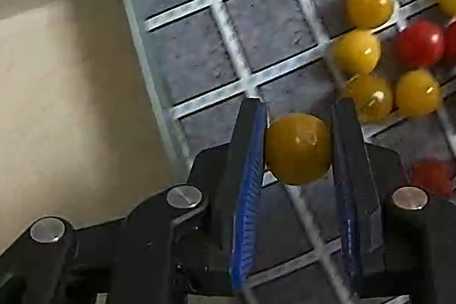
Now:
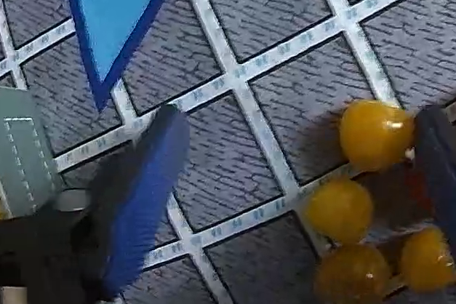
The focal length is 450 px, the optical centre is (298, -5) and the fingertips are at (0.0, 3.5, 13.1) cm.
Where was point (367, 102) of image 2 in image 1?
out of view
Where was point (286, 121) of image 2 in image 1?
out of view
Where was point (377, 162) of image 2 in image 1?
[380, 26]
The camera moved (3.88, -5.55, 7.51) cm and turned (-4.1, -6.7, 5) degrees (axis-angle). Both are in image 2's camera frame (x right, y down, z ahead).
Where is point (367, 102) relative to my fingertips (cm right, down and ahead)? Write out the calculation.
In image 1: out of view, so can't triangulate
Depth by eye ≈ 12.5 cm
Right of the camera = (x − centre x) × depth / focal length = (367 − 298) × 12.5 / 450 = 1.9 cm
Down from the camera = (y − centre y) × depth / focal length = (102 − (-5)) × 12.5 / 450 = 3.0 cm
From the fingertips = (right, down, depth) − fingertips = (1.9, 3.0, 12.5) − (0.0, 3.5, 13.1) = (1.9, -0.5, -0.6) cm
If I closed now, would that point be between the fingertips? yes
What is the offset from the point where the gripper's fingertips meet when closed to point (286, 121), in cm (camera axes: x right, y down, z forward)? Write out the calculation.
In image 1: out of view, so can't triangulate
Depth by eye ≈ 13.5 cm
Right of the camera = (x − centre x) × depth / focal length = (286 − 298) × 13.5 / 450 = -0.4 cm
Down from the camera = (y − centre y) × depth / focal length = (121 − (-5)) × 13.5 / 450 = 3.8 cm
From the fingertips = (right, down, depth) − fingertips = (-0.4, 3.8, 13.5) − (0.0, 3.5, 13.1) = (-0.4, 0.3, 0.4) cm
If I closed now, would that point be between the fingertips? yes
